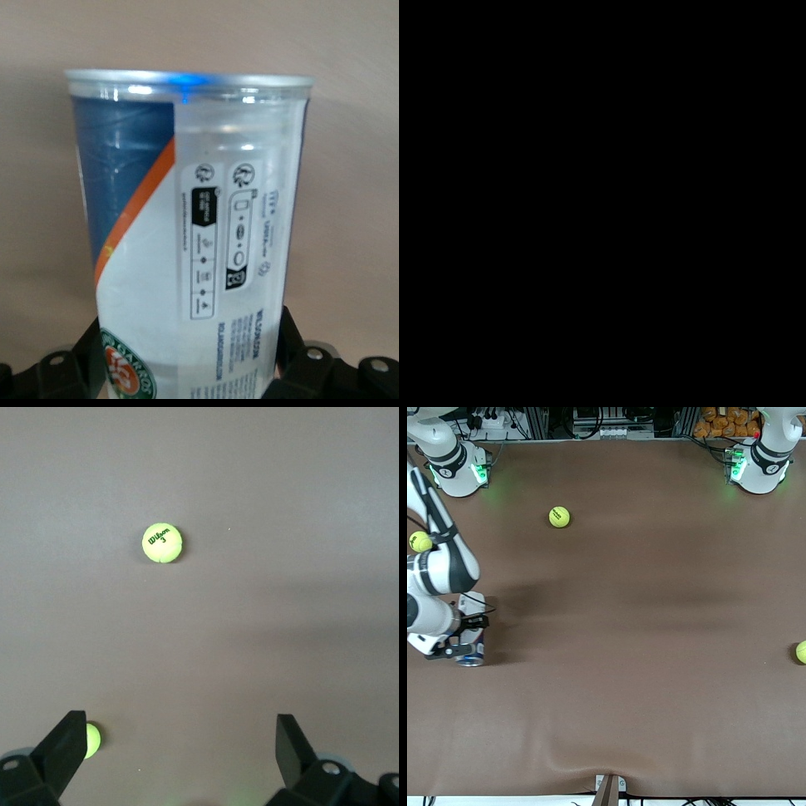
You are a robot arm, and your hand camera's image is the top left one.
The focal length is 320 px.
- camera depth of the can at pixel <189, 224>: 0.088 metres.
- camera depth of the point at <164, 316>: 0.096 metres.
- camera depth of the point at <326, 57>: 0.153 metres.
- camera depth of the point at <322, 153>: 0.167 metres.
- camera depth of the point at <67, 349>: 0.120 metres.
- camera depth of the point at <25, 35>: 0.159 metres.
